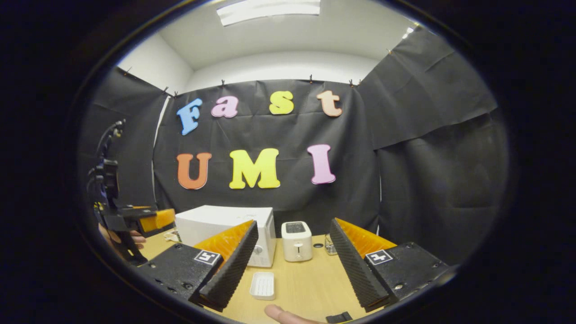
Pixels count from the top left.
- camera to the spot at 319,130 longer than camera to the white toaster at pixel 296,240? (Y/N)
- Y.
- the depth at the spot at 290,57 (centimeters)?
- 131.1 centimetres.
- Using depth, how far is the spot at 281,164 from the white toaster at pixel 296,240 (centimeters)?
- 58.9 centimetres.
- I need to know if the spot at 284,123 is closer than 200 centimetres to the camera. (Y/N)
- Y.
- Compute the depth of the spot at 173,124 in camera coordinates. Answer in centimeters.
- 89.4 centimetres.
